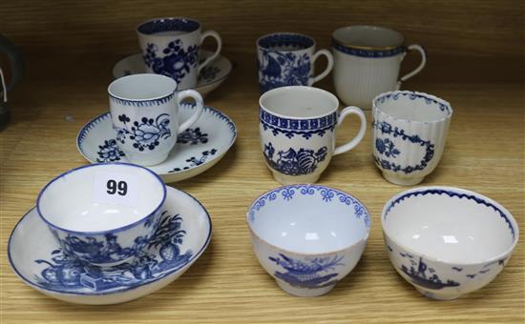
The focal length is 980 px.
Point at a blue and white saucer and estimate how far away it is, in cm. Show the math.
Location: (120, 278)
Edge pixels: (15, 273), (210, 238)
Size in pixels = √((210 − 15)² + (273 − 238)²) = 198 px
Physical size ≈ 12.1 cm
Depth = focal length × physical size / size in pixels = 980 × 12.1 / 198 = 59.9 cm
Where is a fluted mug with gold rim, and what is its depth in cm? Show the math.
Location: (369, 63)
Edge pixels: (334, 81), (415, 44)
Size in pixels = √((415 − 334)² + (81 − 44)²) = 89 px
Physical size ≈ 7.1 cm
Depth = focal length × physical size / size in pixels = 980 × 7.1 / 89 = 78.2 cm
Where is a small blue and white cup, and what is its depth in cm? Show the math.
Location: (103, 211)
Edge pixels: (41, 217), (162, 205)
Size in pixels = √((162 − 41)² + (217 − 205)²) = 122 px
Physical size ≈ 7.8 cm
Depth = focal length × physical size / size in pixels = 980 × 7.8 / 122 = 62.7 cm
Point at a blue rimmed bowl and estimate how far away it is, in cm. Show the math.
Location: (448, 239)
Edge pixels: (383, 229), (513, 249)
Size in pixels = √((513 − 383)² + (249 − 229)²) = 132 px
Physical size ≈ 8.4 cm
Depth = focal length × physical size / size in pixels = 980 × 8.4 / 132 = 62.4 cm
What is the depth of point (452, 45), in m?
0.873
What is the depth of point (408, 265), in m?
0.571
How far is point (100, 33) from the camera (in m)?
0.880
